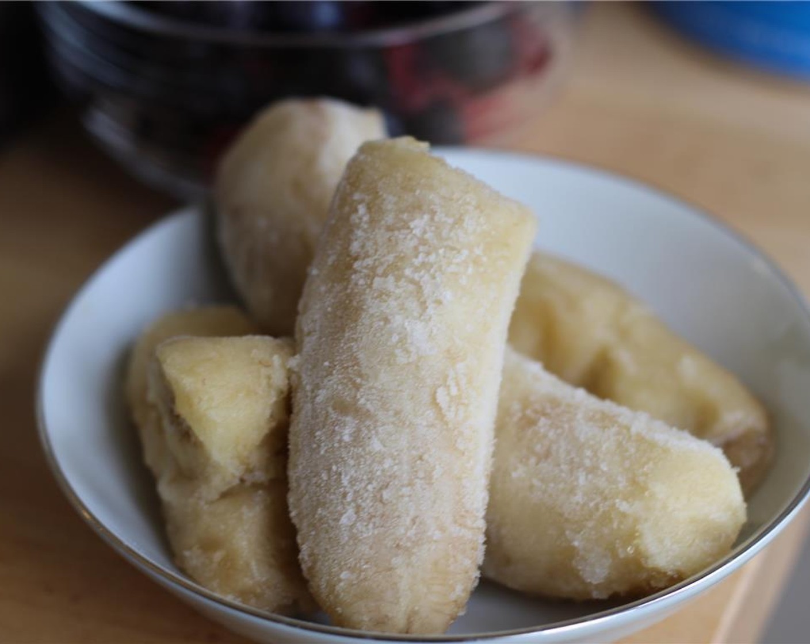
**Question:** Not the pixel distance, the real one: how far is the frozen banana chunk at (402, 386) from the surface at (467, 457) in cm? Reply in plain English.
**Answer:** distance from the frozen banana chunk at (402, 386) to the surface at (467, 457) is roughly 1.7 cm

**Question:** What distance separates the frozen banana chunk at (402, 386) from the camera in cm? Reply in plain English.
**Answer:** In camera coordinates, the frozen banana chunk at (402, 386) has a depth of 24.8 cm.

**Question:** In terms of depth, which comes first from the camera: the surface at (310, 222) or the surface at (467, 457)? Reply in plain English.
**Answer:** Checking the surface at (310, 222) against the surface at (467, 457), the one with less depth is the surface at (467, 457).

